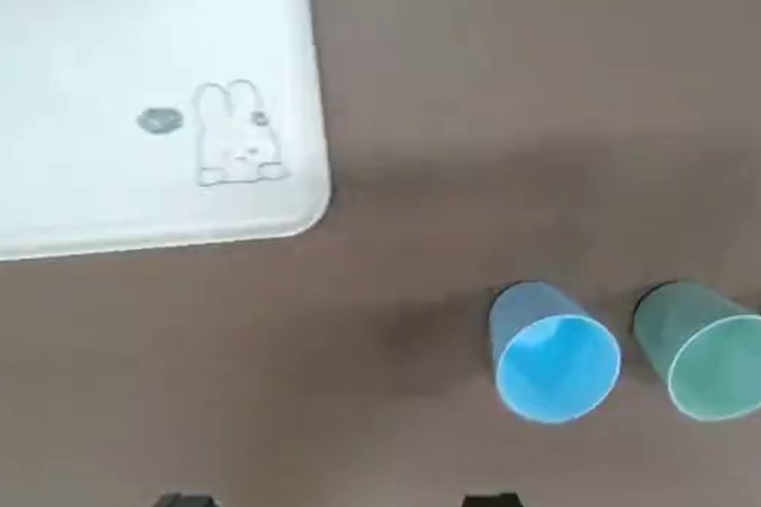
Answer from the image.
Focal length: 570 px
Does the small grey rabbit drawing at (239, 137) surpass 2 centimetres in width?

Yes.

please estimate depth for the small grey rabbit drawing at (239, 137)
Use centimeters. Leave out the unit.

36.3

